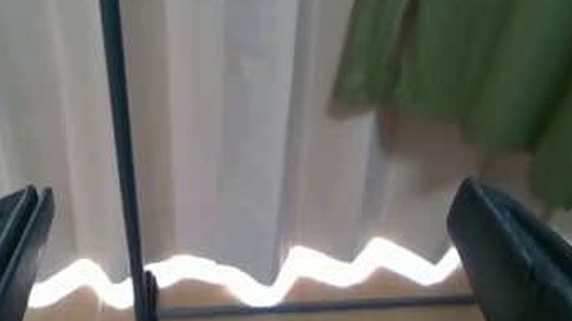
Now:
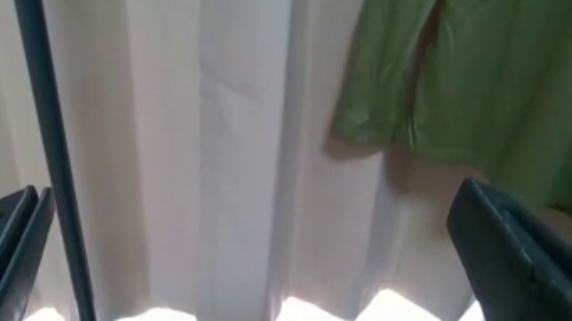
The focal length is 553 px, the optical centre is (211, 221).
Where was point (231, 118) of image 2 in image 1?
[250, 82]
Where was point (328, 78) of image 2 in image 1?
[329, 49]
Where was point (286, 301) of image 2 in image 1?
[293, 249]
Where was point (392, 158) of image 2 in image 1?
[382, 116]
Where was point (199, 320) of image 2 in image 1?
[218, 263]
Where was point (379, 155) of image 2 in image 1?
[372, 113]
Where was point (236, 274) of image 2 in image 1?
[251, 220]
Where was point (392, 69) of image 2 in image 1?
[381, 40]
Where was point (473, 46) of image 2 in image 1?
[445, 19]
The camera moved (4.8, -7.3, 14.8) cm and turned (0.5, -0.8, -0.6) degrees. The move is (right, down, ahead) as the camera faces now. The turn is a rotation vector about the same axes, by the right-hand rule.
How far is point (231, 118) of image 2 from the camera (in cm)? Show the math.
Same point in image 1: (250, 82)
Lens distortion: small
Without the rotation = (250, 82) rotated by (-0.5, 0.8, 0.6) degrees = (259, 87)
Parallax in y = 87 - 118 = -31 px
Pixels from centre = 87 - 221 = -134 px
Depth = (focal length * move down - pixels from centre * move ahead) / parallax = (553 * (-7.3) - (-134) * 14.8) / (-31) = (-4036.9 - (-1983.2)) / (-31) = -2053.7 / (-31) = 66.2 cm
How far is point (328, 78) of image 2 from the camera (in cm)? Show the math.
Same point in image 1: (329, 49)
Lens distortion: small
Without the rotation = (329, 49) rotated by (-0.5, 0.8, 0.6) degrees = (339, 55)
Parallax in y = 55 - 78 = -23 px
Pixels from centre = 55 - 221 = -166 px
Depth = (focal length * move down - pixels from centre * move ahead) / parallax = (553 * (-7.3) - (-166) * 14.8) / (-23) = (-4036.9 - (-2456.8)) / (-23) = -1580.1 / (-23) = 68.7 cm
